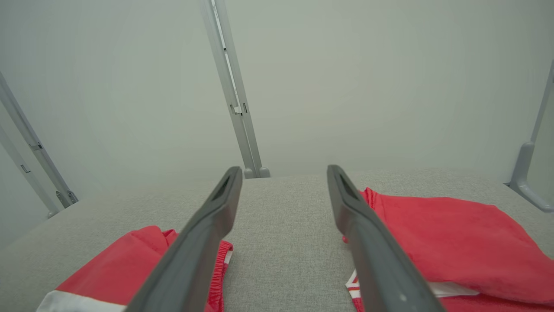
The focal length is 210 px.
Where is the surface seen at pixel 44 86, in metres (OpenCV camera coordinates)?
(-0.997, -0.297, 0.868)

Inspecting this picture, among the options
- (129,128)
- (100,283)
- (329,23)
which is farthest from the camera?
(129,128)

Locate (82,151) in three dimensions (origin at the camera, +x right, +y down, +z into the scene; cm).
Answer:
(-91.5, -1.9, 98.0)

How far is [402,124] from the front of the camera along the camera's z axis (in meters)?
0.71

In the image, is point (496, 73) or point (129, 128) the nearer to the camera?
point (496, 73)

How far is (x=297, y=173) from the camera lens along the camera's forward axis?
2.801 ft

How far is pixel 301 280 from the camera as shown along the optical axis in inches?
10.11

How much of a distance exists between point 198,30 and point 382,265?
83.2 cm

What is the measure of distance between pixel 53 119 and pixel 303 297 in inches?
51.00

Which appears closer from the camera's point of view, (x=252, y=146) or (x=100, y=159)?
(x=252, y=146)

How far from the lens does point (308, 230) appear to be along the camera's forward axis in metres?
0.33

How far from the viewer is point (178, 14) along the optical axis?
68.8 centimetres

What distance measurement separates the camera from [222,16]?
0.67 m

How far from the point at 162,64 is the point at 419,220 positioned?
877 millimetres

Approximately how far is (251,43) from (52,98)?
924 millimetres

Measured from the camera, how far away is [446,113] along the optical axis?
2.227 ft

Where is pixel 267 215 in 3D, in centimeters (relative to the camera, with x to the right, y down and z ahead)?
(-1.6, 10.6, 37.8)

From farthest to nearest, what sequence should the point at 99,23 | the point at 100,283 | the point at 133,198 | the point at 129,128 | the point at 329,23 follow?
1. the point at 129,128
2. the point at 99,23
3. the point at 329,23
4. the point at 133,198
5. the point at 100,283

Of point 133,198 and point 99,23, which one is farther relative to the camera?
point 99,23

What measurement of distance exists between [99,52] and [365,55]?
3.127 ft

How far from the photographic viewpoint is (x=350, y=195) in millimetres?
92

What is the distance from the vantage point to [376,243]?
2.68 inches

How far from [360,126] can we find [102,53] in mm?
989
